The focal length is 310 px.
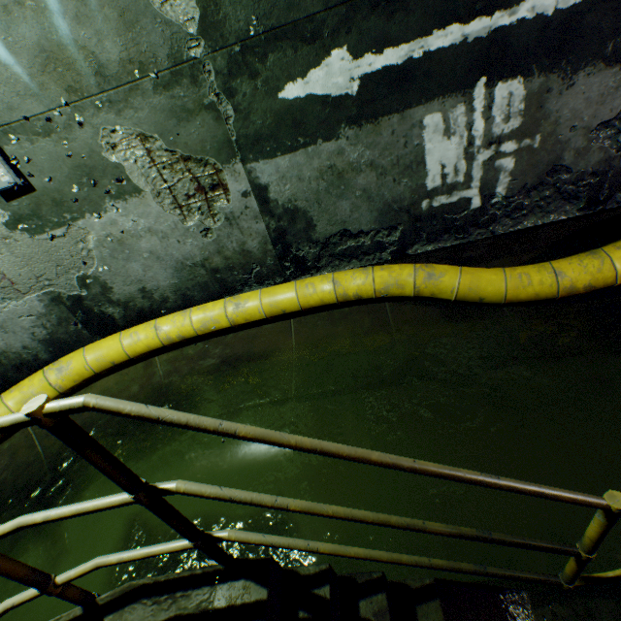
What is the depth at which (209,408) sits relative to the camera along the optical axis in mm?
3613

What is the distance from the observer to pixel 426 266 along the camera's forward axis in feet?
11.9

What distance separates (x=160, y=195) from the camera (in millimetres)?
3551

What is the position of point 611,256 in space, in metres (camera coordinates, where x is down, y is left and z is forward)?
(-0.52, -2.88, 2.97)

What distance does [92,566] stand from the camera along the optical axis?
4.73ft

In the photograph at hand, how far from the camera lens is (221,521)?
269 centimetres

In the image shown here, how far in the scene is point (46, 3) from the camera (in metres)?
2.39

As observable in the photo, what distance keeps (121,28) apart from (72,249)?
7.57 ft

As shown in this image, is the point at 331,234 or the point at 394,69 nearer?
the point at 394,69

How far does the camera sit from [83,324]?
4.09 metres

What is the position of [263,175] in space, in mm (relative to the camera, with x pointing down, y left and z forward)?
(-1515, 527, 3475)

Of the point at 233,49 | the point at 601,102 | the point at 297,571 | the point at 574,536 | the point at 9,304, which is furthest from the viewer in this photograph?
the point at 9,304

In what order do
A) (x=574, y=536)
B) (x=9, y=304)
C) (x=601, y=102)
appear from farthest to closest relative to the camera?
(x=9, y=304)
(x=601, y=102)
(x=574, y=536)

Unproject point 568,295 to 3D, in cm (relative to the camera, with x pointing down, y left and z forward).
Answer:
(-15, -265, 319)

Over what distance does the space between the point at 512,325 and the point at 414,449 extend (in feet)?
5.81

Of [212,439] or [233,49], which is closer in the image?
[233,49]

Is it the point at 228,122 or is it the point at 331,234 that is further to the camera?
the point at 331,234

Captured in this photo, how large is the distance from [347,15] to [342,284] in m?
2.48

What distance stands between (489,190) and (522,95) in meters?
0.90

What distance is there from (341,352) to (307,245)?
1.42 m

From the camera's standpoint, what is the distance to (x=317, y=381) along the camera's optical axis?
11.5 feet

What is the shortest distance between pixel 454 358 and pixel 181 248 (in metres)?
3.45

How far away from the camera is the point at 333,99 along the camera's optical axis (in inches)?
120
